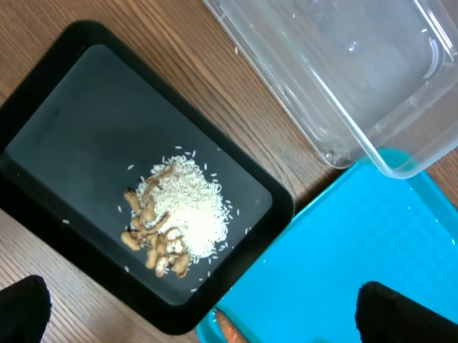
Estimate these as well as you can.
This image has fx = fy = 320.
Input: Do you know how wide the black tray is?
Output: 0.269 meters
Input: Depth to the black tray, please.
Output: 0.325 meters
